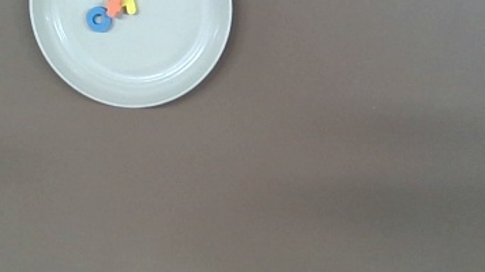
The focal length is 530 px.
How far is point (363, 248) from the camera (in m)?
0.611
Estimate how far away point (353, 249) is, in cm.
61.1
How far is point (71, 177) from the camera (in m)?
0.589
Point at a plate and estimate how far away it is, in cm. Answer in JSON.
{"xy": [143, 57], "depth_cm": 54.9}
